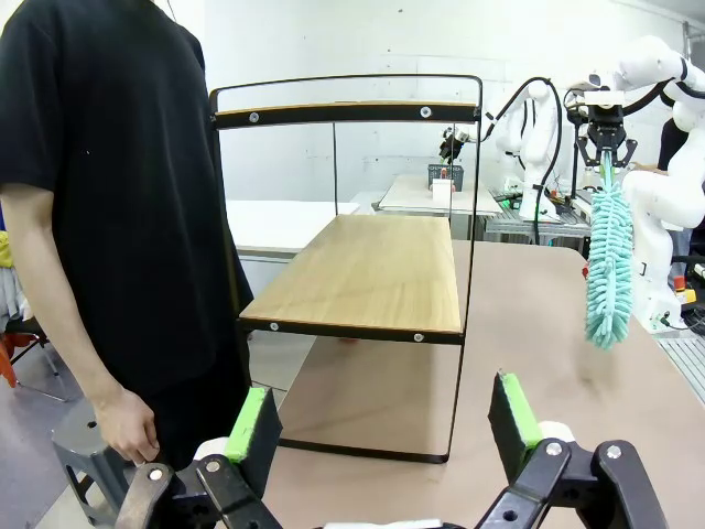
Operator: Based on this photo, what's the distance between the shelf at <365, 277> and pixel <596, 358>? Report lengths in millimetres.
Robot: Measured in 3D, the distance from the shelf at <365, 277> to pixel <596, 358> is 401 millimetres.
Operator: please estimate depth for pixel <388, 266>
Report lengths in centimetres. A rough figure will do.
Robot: Pixel <388, 266> appears at a camera distance of 46 centimetres.
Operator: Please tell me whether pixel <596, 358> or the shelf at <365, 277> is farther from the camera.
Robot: Between pixel <596, 358> and the shelf at <365, 277>, the greater distance from the camera belongs to pixel <596, 358>.
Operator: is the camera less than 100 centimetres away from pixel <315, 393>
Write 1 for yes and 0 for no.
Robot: 1
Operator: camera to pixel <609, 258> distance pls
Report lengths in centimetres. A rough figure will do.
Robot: Pixel <609, 258> has a depth from the camera of 48 centimetres.
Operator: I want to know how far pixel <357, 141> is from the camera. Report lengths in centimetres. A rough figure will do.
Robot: Pixel <357, 141> is at a depth of 346 centimetres.
